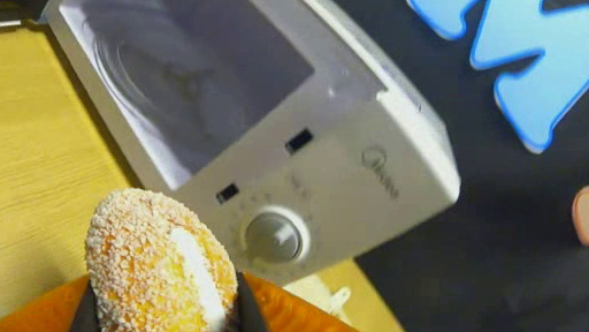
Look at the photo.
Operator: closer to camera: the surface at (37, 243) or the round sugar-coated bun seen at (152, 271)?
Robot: The round sugar-coated bun seen at (152, 271)
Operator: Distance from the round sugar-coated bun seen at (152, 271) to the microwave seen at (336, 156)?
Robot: 0.125 meters
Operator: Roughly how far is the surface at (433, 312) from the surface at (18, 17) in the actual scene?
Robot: 0.856 meters
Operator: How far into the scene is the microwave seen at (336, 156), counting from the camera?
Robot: 0.205 meters
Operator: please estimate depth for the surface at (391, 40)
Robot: 0.547 meters
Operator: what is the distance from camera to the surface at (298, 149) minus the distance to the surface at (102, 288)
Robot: 0.108 meters
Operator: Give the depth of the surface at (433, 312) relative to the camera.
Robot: 0.649 meters
